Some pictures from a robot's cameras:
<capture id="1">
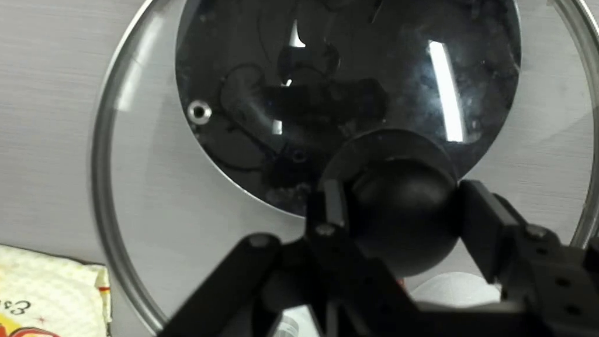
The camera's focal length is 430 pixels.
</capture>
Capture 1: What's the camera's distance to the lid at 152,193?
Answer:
I'd say 49.8 centimetres.
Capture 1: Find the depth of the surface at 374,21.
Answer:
About 19.5 centimetres.
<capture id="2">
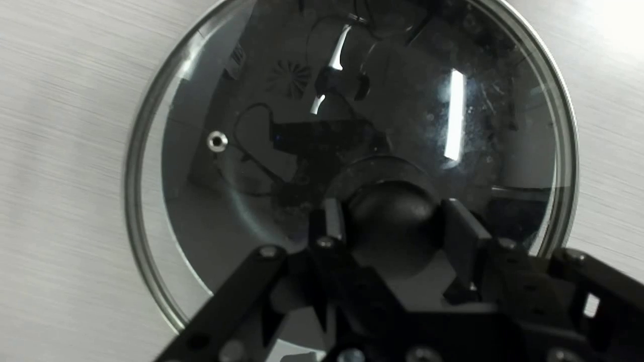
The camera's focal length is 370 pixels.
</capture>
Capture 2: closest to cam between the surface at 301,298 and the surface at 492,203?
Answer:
The nearer one is the surface at 301,298.
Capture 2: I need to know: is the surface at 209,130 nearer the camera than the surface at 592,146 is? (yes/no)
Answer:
Yes.
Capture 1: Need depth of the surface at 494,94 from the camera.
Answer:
Estimated at 20.5 centimetres.
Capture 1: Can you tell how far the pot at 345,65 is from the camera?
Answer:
Estimated at 19.9 centimetres.
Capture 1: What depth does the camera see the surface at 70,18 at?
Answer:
40.5 centimetres from the camera.
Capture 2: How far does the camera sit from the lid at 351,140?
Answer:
The depth is 20.7 centimetres.
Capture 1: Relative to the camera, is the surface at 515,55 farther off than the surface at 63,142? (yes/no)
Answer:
No.
